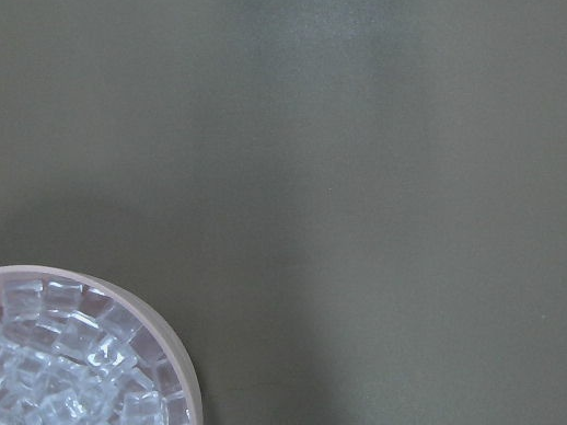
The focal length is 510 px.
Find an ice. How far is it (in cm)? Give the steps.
Location: (145, 418)
Edges: (120, 418), (166, 414)
Size in pixels = sqrt((166 - 120)**2 + (418 - 414)**2) = 46 px
Real size ~ 2.9 cm
Depth = focal length * real size / size in pixels = 510 * 2.9 / 46 = 32.2 cm
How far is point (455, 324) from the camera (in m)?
0.36
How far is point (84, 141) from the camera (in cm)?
38.3
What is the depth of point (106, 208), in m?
0.38
